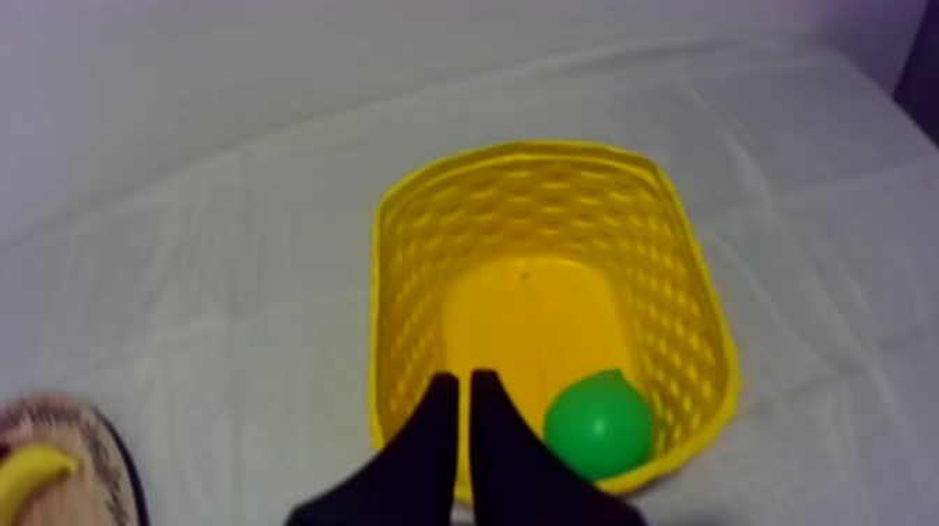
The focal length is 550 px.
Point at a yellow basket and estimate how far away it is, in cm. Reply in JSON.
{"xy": [542, 286], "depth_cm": 37.6}
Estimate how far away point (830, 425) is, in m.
0.302
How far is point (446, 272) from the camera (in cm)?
37.2
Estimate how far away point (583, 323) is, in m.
0.358
